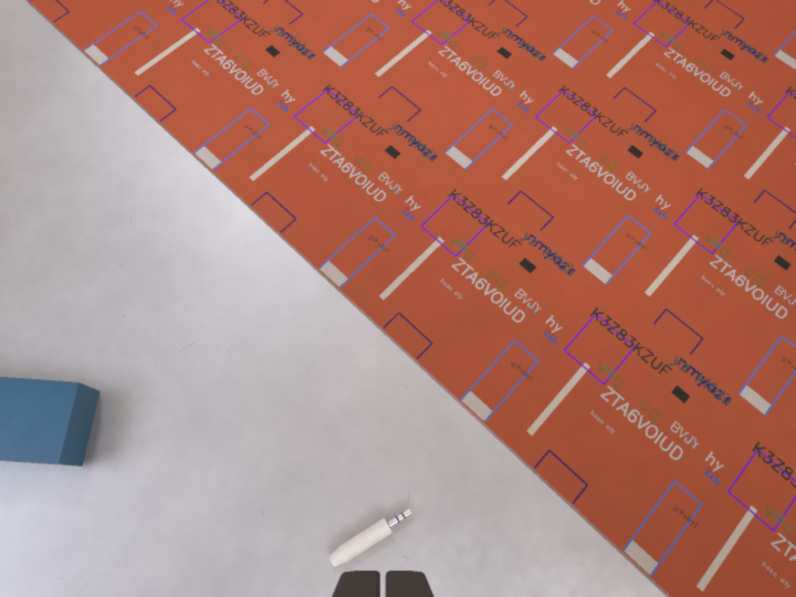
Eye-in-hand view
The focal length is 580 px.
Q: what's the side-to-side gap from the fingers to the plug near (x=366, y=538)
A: Left: 0.01 meters.
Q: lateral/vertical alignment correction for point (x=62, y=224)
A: Left: 0.20 meters, up: 0.01 meters.
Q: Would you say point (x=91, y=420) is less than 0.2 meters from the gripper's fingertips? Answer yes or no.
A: No.
